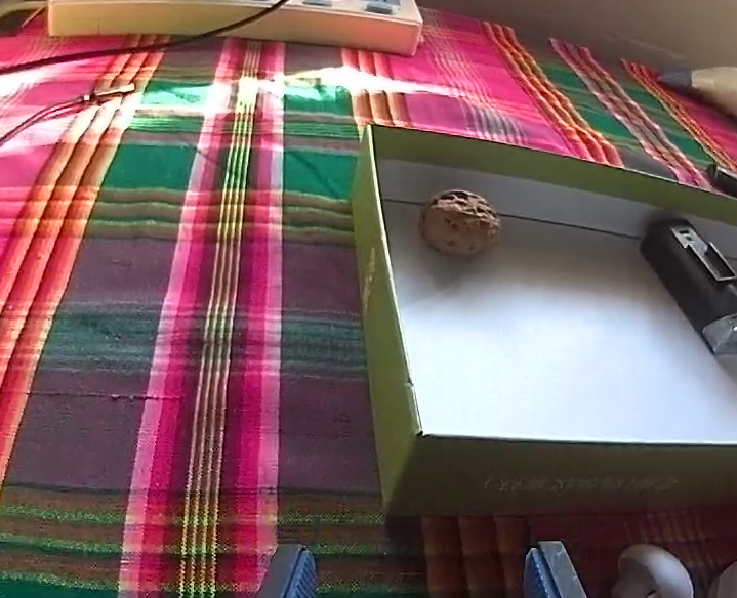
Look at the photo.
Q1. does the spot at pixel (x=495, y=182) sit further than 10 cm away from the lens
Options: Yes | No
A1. Yes

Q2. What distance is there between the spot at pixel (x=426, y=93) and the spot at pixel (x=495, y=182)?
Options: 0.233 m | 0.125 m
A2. 0.125 m

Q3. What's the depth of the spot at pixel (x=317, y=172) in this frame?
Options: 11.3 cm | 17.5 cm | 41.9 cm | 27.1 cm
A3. 27.1 cm

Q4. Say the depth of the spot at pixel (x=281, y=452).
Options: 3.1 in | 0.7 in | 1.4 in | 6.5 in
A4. 6.5 in

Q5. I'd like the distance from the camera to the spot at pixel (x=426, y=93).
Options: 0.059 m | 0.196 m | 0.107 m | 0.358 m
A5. 0.358 m

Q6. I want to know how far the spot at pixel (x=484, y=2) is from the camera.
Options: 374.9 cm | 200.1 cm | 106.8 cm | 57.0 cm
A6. 57.0 cm

